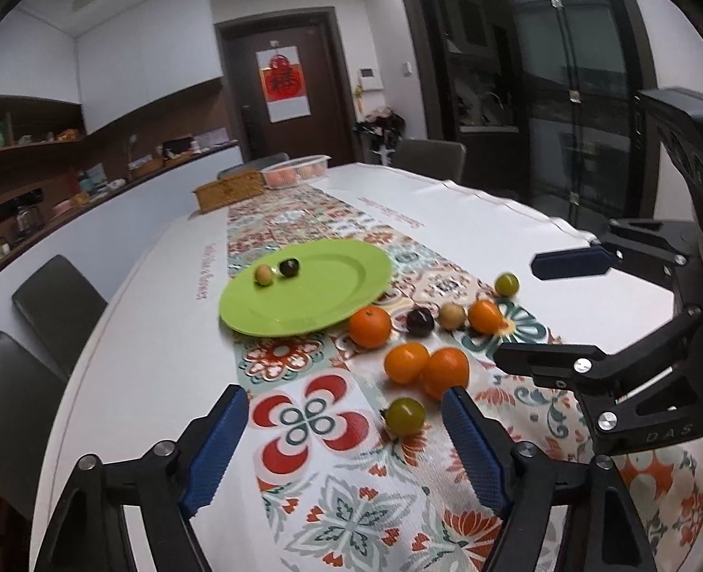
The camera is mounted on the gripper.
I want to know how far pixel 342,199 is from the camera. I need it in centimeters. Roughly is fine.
74

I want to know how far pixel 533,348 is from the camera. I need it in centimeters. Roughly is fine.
11

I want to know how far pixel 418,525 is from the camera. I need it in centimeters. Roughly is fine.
13

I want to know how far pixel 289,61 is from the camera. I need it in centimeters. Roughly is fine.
193

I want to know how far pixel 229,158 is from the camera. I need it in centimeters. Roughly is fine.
175

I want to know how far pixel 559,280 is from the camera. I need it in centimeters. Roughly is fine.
31

